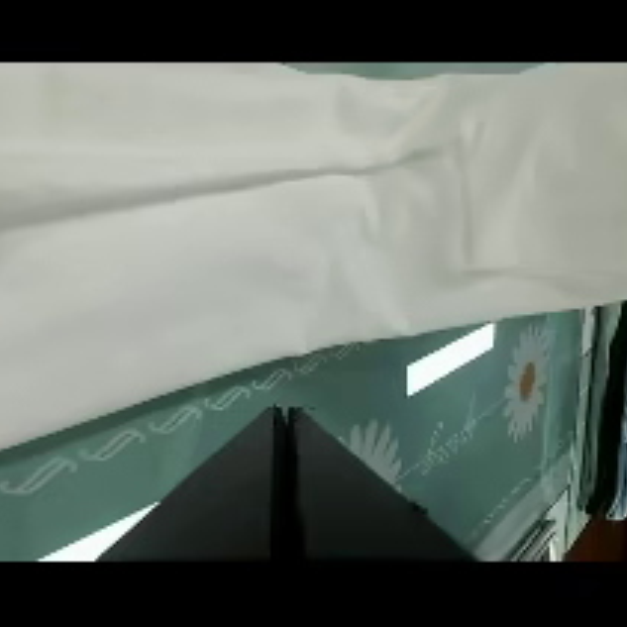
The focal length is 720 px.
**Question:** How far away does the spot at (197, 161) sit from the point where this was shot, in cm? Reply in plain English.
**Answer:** The spot at (197, 161) lies at roughly 32.1 cm from the camera.

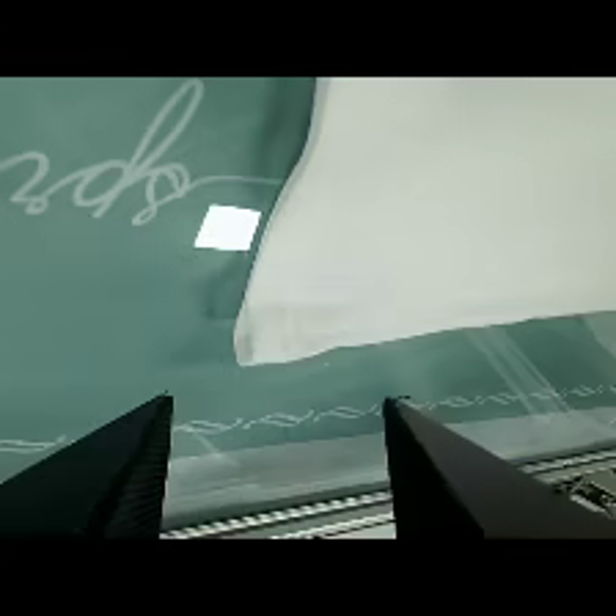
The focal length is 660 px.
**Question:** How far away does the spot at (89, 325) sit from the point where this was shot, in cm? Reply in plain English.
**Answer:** The spot at (89, 325) lies at roughly 21.3 cm from the camera.

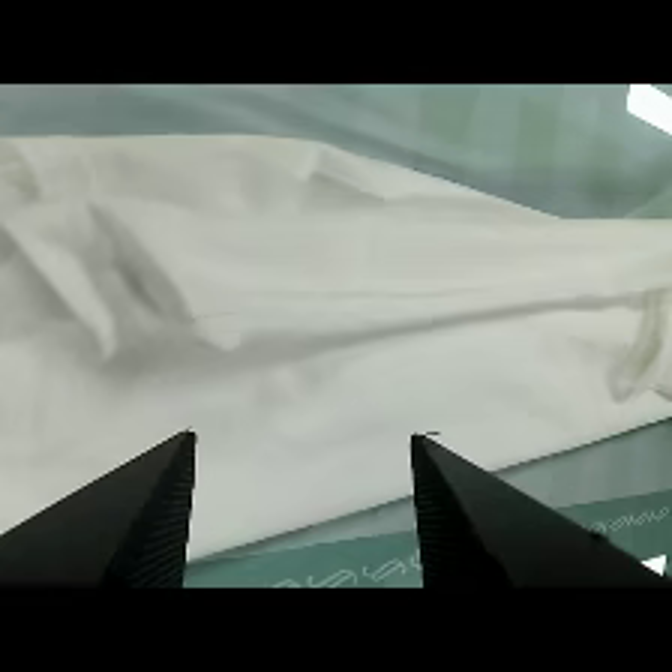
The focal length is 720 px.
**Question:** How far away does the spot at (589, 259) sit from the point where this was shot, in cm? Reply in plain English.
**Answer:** The spot at (589, 259) lies at roughly 45.6 cm from the camera.

